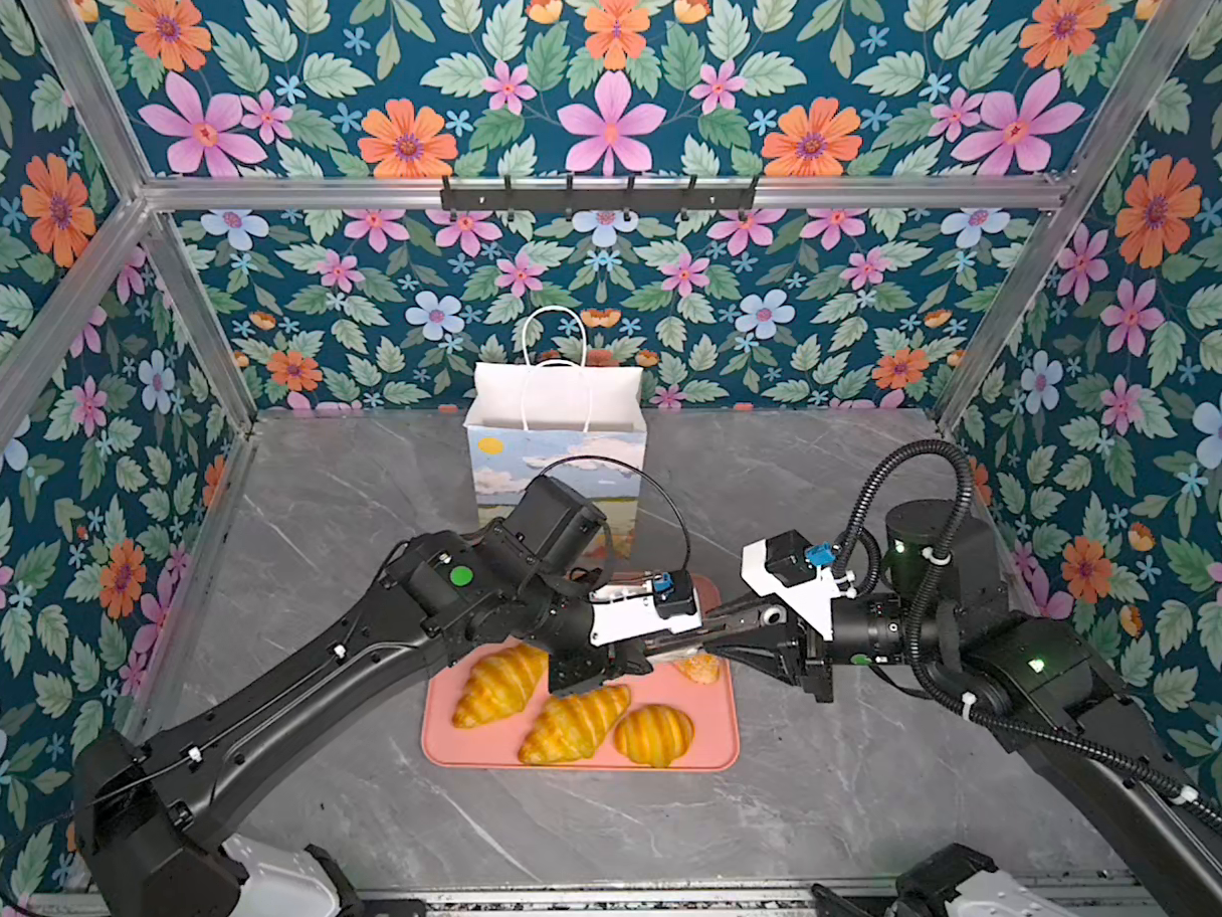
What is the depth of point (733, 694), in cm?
91.5
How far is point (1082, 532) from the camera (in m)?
0.967
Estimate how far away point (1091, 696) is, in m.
0.469
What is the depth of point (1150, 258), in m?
0.849
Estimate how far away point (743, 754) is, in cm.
87.0
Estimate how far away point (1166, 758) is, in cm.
44.9
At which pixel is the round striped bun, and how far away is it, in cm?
(655, 734), 84.5 cm
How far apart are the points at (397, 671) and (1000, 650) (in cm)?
40.1
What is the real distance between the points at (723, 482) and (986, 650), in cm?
65.8
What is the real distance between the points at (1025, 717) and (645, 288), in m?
0.771
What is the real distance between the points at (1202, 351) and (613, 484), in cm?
64.7
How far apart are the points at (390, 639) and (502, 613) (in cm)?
8.1
